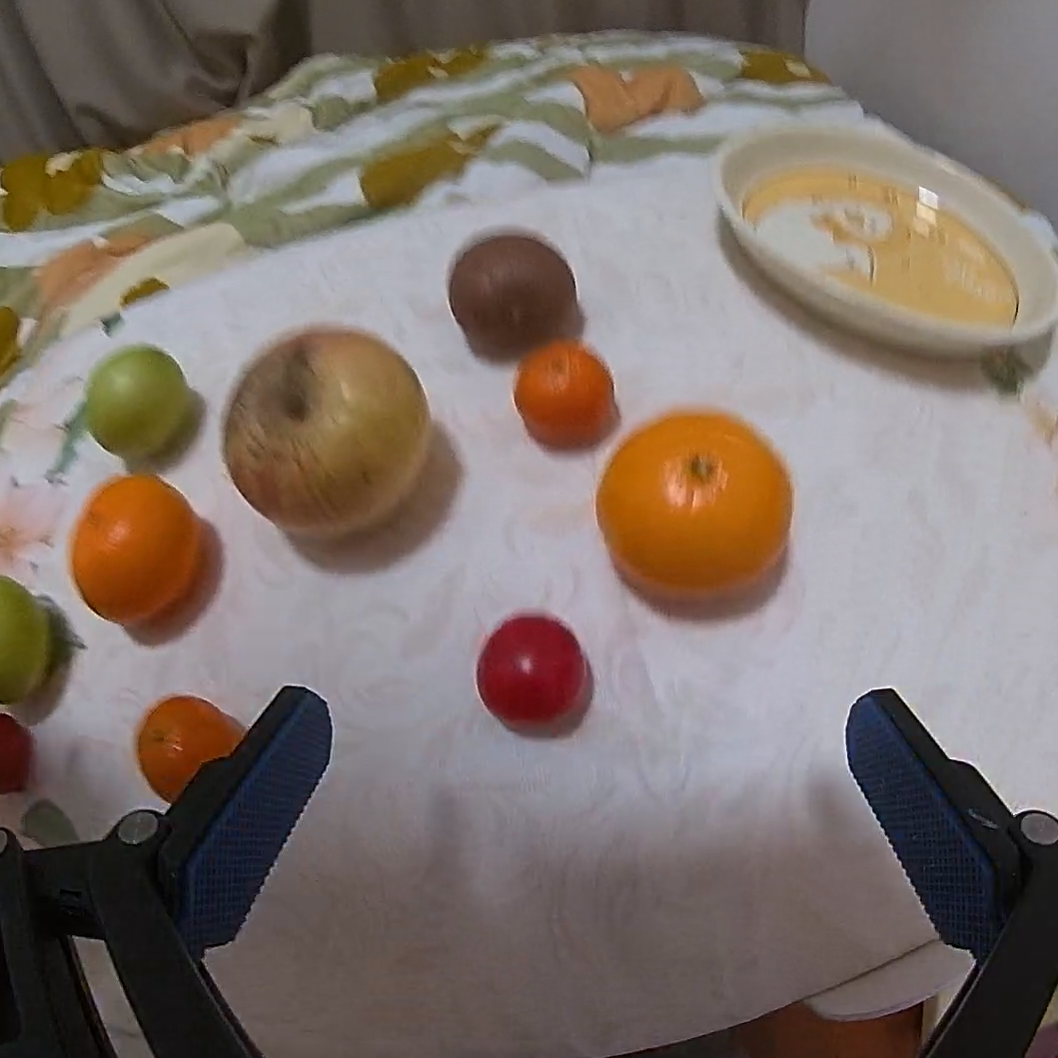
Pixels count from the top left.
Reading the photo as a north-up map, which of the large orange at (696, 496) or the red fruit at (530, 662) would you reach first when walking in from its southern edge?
the red fruit

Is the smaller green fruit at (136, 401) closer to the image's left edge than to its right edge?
yes

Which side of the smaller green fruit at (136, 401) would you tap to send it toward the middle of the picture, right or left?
left

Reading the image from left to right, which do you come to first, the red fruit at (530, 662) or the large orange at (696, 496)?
the red fruit

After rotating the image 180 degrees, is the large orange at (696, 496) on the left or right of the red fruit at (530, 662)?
left

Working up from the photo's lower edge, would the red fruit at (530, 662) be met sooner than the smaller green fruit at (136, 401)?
yes

